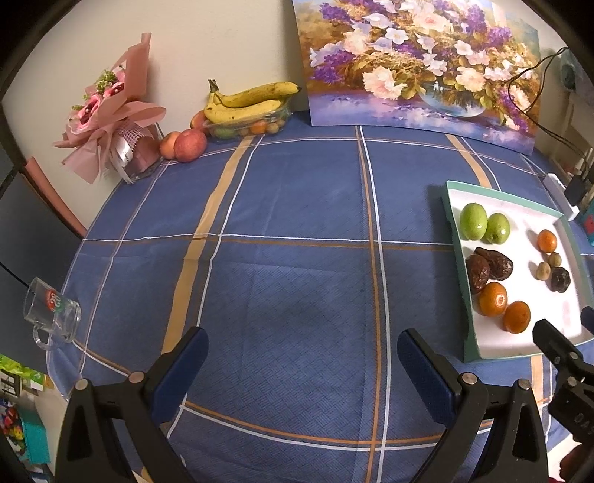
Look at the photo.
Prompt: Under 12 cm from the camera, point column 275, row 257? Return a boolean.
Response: false

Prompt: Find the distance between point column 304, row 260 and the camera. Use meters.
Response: It's 0.251 m away.

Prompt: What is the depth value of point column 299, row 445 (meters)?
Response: It's about 0.152 m away.

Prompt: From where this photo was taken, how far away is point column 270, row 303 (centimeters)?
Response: It's roughly 23.0 cm from the lens.

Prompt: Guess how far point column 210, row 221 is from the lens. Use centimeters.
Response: 30.5 cm or so.

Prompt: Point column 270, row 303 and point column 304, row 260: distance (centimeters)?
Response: Approximately 6.0 cm.

